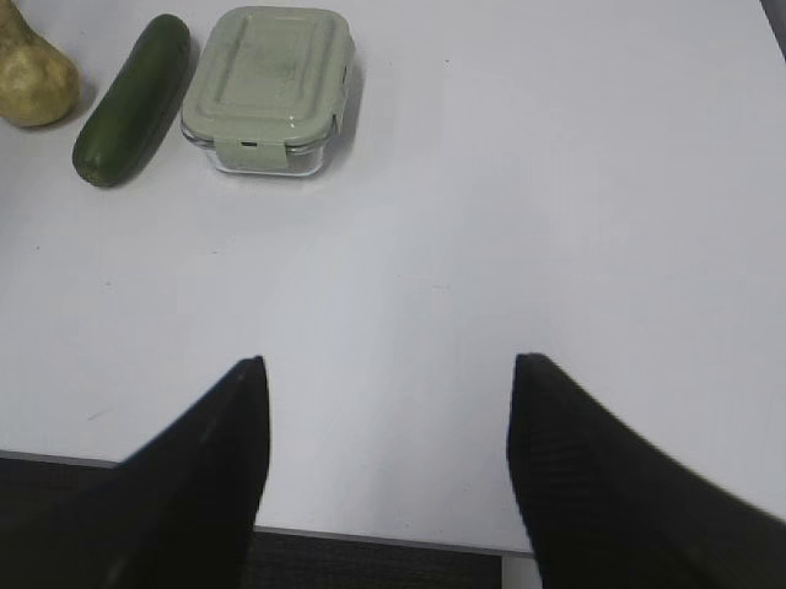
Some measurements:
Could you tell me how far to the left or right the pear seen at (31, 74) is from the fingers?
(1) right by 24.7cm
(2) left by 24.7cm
2
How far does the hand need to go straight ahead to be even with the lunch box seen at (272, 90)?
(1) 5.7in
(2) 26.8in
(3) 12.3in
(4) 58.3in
3
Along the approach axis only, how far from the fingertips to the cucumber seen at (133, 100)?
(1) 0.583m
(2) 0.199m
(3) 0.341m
3
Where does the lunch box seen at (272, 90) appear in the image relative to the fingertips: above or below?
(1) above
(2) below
1
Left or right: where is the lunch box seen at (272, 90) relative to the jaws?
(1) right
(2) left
2
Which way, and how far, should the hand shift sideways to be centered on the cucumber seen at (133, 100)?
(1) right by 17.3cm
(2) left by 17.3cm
2
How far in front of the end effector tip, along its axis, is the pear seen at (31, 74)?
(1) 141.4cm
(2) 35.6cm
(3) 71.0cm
2
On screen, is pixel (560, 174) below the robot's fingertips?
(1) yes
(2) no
2
